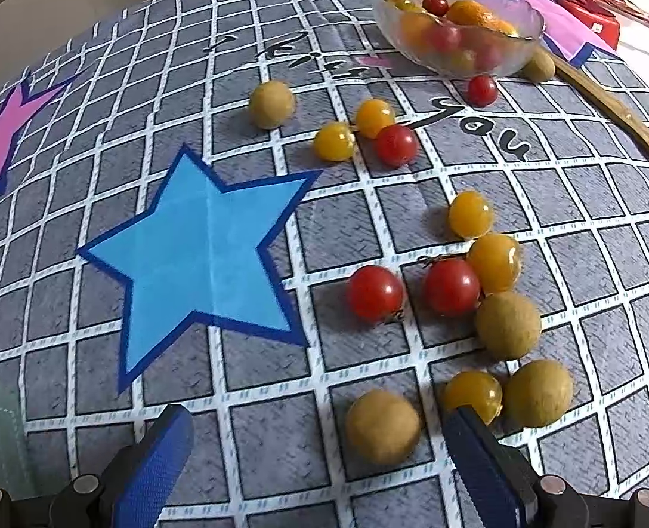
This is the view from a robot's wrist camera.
Input: Given the surface at (334,418) and the surface at (52,331), return the one farther from the camera.
1) the surface at (334,418)
2) the surface at (52,331)
Output: 2
Input: The surface at (334,418) from the surface at (500,92), distance?
1) 9 in
2) 75 in
3) 18 in
4) 37 in
Output: 1
Input: Need depth of the surface at (530,279) from the camera.
1) 12 in
2) 50 in
3) 6 in
4) 24 in
Output: 3
